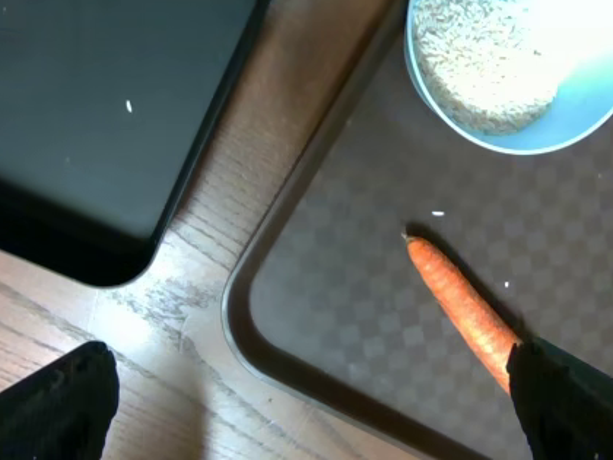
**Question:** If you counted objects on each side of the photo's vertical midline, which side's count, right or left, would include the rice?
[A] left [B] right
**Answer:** [B]

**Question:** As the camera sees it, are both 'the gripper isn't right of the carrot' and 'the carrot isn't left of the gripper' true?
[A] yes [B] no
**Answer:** [A]

